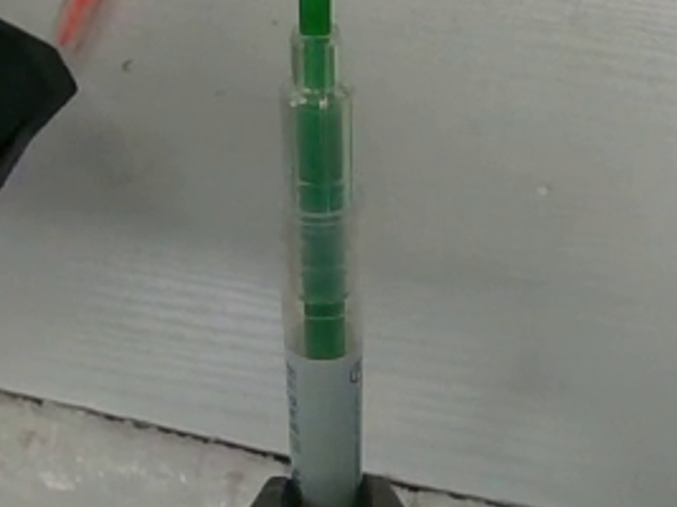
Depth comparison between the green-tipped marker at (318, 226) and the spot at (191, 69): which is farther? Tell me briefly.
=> The spot at (191, 69) is more distant.
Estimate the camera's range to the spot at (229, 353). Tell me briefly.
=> About 12.6 in from the camera.
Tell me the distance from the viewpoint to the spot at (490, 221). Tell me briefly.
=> Maybe 11.7 in.
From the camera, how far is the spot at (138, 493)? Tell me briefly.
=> About 12.9 in from the camera.
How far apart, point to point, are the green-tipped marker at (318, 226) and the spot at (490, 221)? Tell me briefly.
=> My estimate is 7.2 in.
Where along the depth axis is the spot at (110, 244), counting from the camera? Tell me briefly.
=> 12.9 in, roughly.
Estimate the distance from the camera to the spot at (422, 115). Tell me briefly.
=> Close to 11.8 in.
